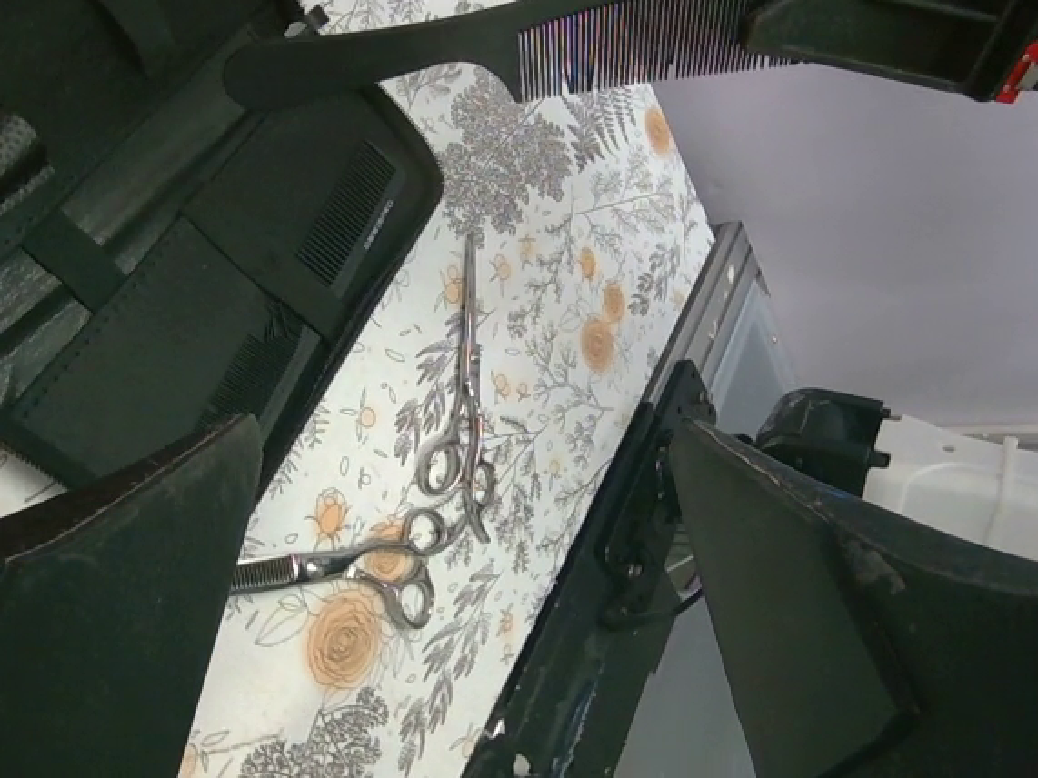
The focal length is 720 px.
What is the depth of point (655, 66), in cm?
24.5
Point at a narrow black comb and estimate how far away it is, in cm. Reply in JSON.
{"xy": [662, 24], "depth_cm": 23.6}
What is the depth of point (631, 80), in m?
0.246
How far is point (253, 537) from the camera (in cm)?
28.2
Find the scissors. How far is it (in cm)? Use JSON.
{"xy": [288, 569], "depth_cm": 28.5}
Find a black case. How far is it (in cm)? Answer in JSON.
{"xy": [146, 259], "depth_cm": 25.4}
